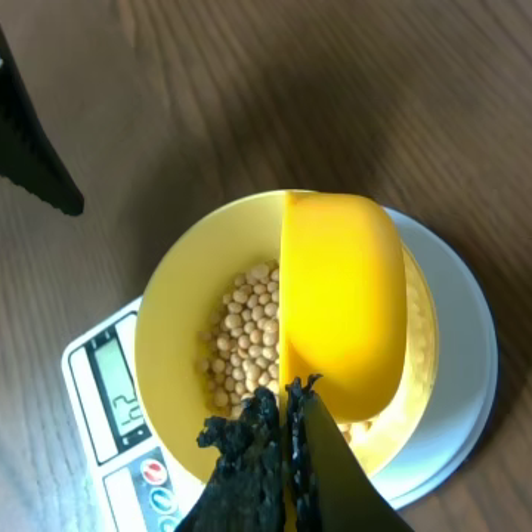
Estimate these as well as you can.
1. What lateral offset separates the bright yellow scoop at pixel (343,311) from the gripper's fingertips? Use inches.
Right 0.7in
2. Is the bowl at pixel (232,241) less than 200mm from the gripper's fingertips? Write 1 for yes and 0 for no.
1
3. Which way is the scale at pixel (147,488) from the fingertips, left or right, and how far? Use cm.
Left 6.2cm
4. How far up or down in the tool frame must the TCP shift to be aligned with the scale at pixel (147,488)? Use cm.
Down 13.3cm
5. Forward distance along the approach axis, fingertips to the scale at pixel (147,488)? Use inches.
4.0in
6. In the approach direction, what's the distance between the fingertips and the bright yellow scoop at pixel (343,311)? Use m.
0.026m
